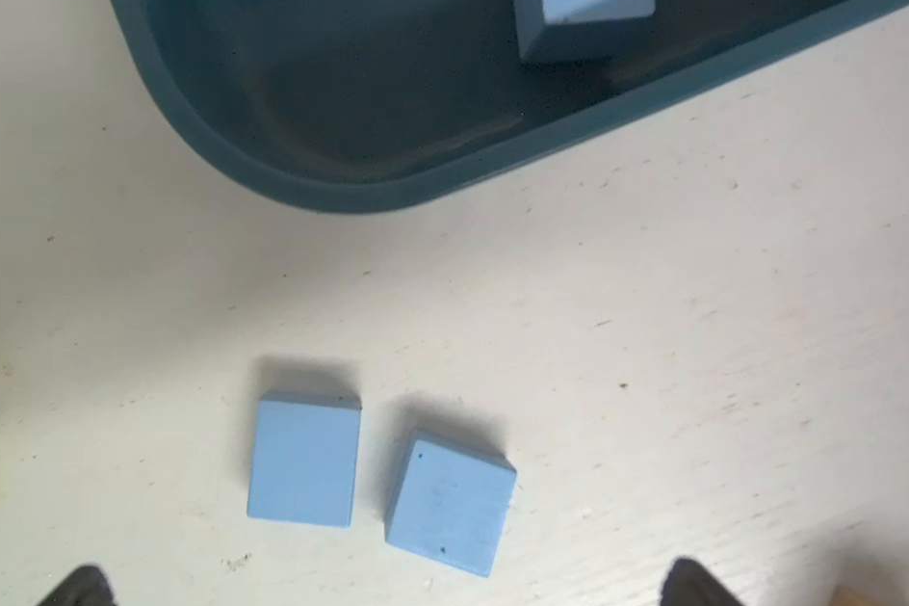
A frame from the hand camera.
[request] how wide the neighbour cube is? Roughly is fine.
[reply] 3 cm
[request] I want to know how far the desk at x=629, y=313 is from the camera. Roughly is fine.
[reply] 20 cm
